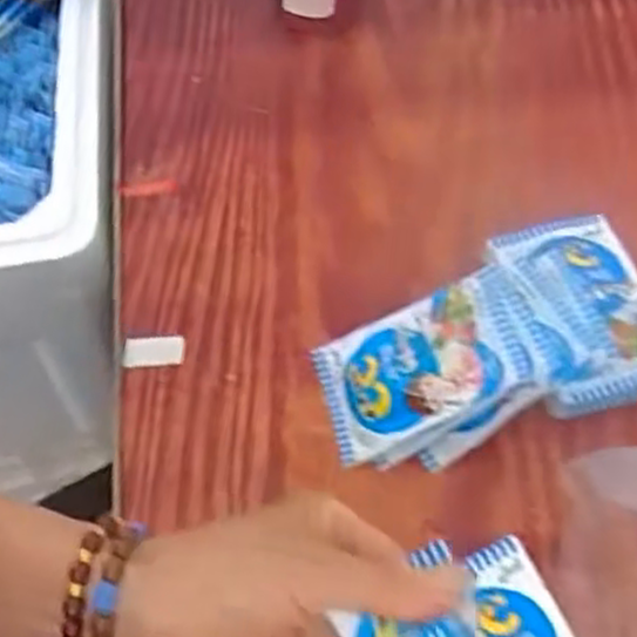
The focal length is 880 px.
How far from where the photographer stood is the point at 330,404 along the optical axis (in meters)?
0.465

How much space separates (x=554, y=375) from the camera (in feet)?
1.440

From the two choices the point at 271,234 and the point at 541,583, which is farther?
the point at 271,234

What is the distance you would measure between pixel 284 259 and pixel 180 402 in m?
0.105

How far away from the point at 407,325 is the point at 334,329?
0.047 metres

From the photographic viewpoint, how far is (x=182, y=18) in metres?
0.659

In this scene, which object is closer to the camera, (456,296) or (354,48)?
(456,296)

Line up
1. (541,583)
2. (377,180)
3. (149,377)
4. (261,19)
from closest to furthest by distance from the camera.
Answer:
1. (541,583)
2. (149,377)
3. (377,180)
4. (261,19)

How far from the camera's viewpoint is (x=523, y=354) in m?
0.436

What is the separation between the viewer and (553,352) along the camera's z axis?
0.437m

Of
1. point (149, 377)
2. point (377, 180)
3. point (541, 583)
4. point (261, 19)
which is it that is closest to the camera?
point (541, 583)

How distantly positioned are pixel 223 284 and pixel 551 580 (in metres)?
0.232

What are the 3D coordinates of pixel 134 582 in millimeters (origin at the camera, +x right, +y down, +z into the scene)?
(-66, 92, 325)

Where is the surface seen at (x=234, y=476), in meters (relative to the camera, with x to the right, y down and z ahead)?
(-0.043, 0.078, 0.457)

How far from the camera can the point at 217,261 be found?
0.522m

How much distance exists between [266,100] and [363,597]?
1.195ft

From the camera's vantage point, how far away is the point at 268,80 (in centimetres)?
60.0

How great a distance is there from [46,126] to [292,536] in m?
0.359

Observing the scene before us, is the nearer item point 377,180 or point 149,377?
point 149,377

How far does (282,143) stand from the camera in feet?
1.817

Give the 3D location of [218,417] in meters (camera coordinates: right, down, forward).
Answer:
(-0.053, 0.050, 0.470)

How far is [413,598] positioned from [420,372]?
0.460 feet

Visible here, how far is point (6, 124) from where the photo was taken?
591 millimetres
